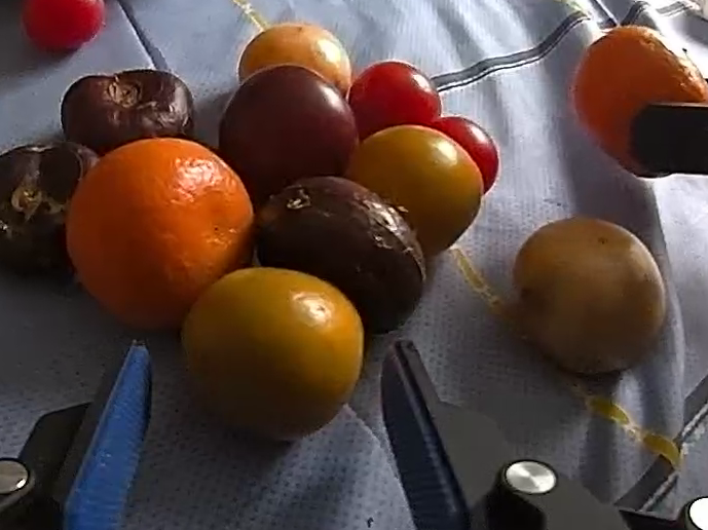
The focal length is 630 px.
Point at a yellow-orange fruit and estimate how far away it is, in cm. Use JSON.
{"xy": [274, 353], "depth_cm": 11.5}
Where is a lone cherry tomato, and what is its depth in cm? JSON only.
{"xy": [64, 11], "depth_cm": 22.2}
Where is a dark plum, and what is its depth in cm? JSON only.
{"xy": [287, 133], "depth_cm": 17.0}
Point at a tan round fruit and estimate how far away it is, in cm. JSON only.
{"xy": [588, 292], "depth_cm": 13.7}
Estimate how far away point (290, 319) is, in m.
0.12
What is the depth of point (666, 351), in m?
0.15
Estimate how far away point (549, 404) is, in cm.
14.0
